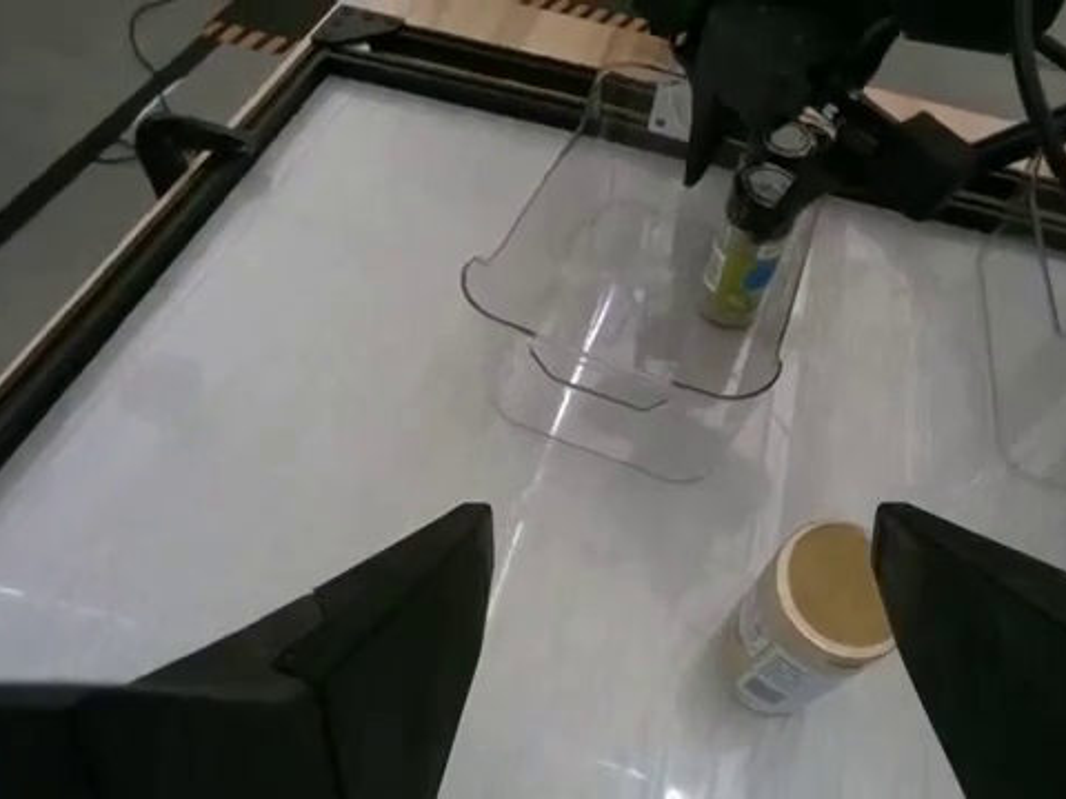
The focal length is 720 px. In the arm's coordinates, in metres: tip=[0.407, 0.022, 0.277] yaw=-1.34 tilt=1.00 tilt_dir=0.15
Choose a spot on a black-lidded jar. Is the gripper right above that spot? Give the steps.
Black-lidded jar: pixel (742, 254)
Going straight down, the gripper lands: below the image
Gap right in the image ≈ 0.092 m
Gap up in the image ≈ 0.301 m
Image right, in the arm's axes = (cos(yaw), sin(yaw)) = (cos(-1.34), sin(-1.34)) = (0.229, -0.973)
Image up, in the arm's axes = (-sin(yaw), cos(yaw)) = (0.973, 0.229)
Move = gap right * image right + gap up * image up = 0.092 * (0.229, -0.973) + 0.301 * (0.973, 0.229) = (0.314, -0.021) m
Target = tip + move = (0.407, 0.022) + (0.314, -0.021) = (0.721, 0.001) m
Distance to move = sqrt(0.314^2 + (-0.021)^2) = 0.315 m
Lined up (within 0.02 m)? 0.315 >= 0.02, so no
